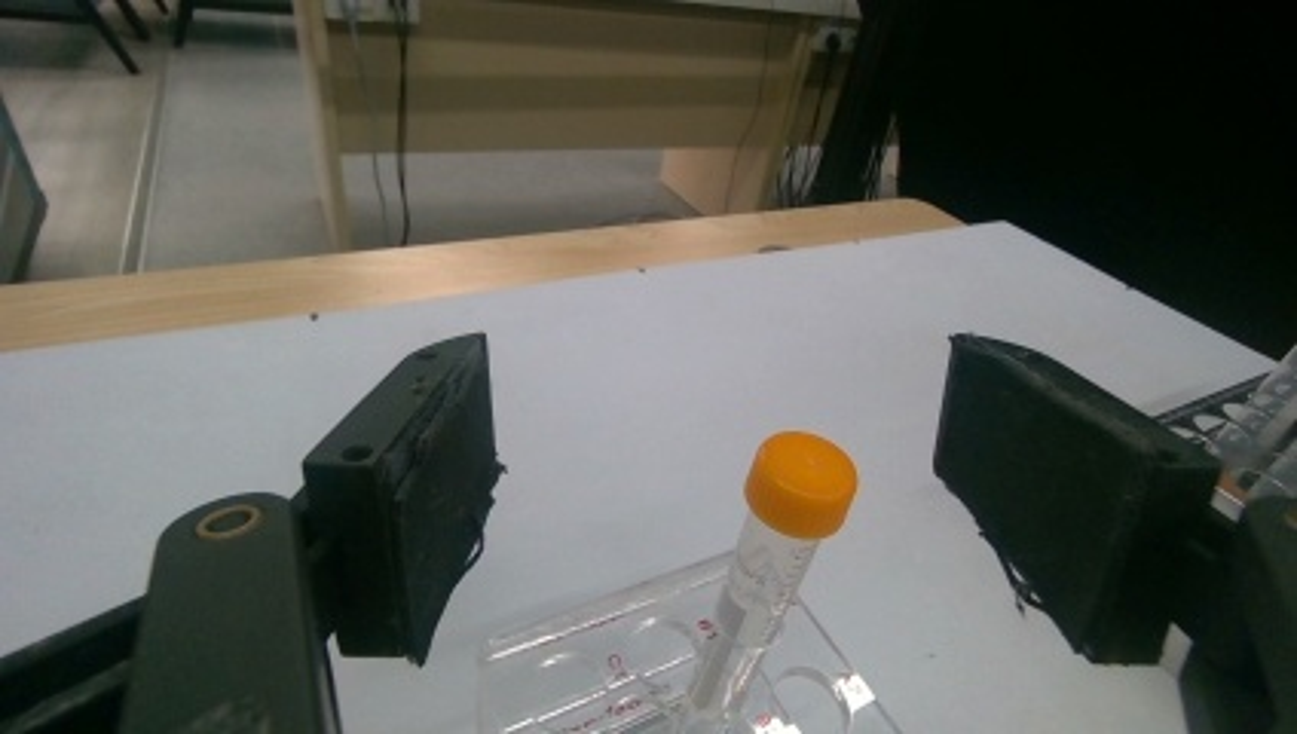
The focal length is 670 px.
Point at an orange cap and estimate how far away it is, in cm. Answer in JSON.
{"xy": [802, 469], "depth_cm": 13.3}
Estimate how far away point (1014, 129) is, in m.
1.230
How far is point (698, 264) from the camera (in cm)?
46.8
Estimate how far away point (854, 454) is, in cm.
32.7
